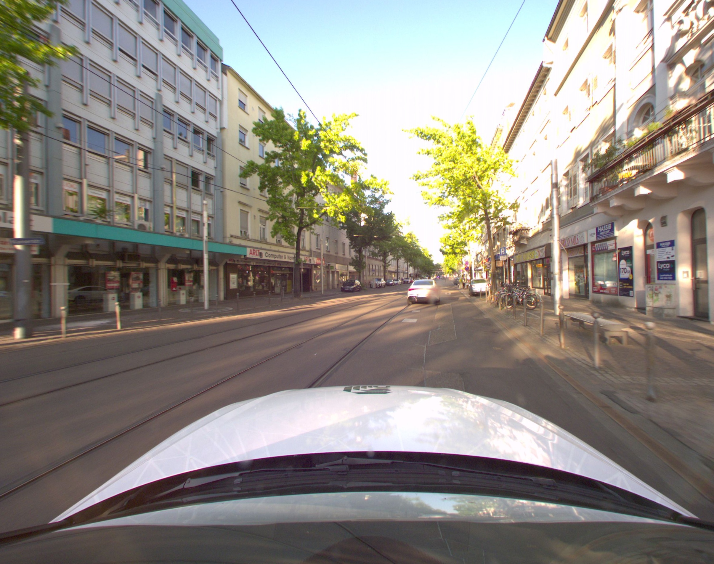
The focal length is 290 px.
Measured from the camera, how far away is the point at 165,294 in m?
17.4

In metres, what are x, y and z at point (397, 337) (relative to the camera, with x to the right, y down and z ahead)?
(1.05, 1.42, 7.39)

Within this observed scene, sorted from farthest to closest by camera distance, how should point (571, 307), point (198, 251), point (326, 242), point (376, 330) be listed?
point (326, 242)
point (198, 251)
point (571, 307)
point (376, 330)

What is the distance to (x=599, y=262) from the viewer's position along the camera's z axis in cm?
1352

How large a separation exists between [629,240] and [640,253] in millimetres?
666

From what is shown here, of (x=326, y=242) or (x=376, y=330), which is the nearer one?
(x=376, y=330)

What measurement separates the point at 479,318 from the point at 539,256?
1403cm

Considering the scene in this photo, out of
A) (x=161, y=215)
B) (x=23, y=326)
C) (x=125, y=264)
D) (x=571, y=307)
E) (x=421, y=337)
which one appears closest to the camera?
(x=421, y=337)

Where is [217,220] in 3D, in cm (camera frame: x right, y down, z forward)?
(-1034, -454, 2148)

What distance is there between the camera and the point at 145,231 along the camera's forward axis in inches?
549

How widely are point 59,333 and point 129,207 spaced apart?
960cm

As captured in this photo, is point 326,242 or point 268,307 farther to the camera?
point 326,242

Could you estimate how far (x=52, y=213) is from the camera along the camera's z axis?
12640 millimetres

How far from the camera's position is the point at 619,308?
1186 centimetres

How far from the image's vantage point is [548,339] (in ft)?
22.7

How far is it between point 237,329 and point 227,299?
14.3 metres

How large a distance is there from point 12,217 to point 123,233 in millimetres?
3450

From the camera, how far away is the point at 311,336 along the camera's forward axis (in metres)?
7.66

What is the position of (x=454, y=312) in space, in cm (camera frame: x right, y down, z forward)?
(440, 135, 1287)

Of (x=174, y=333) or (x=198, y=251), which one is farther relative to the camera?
(x=198, y=251)

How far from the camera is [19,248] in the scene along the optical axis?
10519mm

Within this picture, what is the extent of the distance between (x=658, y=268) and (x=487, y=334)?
734 centimetres

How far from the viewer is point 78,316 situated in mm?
13159
